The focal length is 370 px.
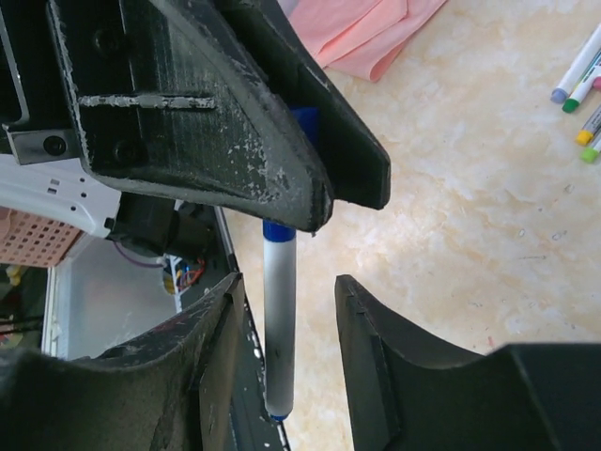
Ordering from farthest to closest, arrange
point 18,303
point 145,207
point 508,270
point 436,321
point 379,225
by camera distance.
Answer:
point 18,303 > point 145,207 > point 379,225 > point 436,321 > point 508,270

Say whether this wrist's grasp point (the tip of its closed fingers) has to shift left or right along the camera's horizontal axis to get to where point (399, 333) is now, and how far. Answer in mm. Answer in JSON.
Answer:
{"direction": "right", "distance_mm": 27}

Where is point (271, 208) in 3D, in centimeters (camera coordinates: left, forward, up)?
(0.6, 7.8, 0.4)

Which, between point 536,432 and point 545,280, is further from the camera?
point 545,280

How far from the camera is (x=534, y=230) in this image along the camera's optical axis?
0.959 ft

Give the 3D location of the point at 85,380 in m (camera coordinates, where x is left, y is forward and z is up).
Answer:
(0.023, 0.039, -0.016)

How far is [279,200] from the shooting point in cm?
7.6

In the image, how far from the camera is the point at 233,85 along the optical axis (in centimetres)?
7.5

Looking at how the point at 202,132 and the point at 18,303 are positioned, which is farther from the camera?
the point at 18,303

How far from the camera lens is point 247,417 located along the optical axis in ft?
1.345

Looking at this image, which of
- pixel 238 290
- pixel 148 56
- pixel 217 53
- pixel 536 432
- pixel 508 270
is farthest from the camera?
pixel 508 270

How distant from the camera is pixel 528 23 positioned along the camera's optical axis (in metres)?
0.348

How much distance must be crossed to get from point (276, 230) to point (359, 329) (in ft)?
0.105

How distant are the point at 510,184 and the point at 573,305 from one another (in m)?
0.108

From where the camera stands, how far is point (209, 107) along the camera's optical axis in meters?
0.084

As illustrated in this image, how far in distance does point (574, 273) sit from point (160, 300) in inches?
21.00

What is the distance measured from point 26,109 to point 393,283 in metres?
0.313

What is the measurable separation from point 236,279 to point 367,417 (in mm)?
68

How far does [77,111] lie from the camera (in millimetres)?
99

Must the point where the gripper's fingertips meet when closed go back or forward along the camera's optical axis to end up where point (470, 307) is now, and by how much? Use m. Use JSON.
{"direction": "forward", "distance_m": 0.156}

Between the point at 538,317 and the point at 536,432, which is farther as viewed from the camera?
the point at 538,317

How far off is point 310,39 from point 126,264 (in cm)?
50.8

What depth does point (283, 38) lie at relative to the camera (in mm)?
87

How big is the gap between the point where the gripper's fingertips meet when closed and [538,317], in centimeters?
22.6

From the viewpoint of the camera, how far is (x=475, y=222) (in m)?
0.323

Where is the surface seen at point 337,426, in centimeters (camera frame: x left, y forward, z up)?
(-3.5, 34.5, -18.6)

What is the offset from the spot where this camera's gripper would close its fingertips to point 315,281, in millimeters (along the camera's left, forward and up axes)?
(-21, 263, -39)
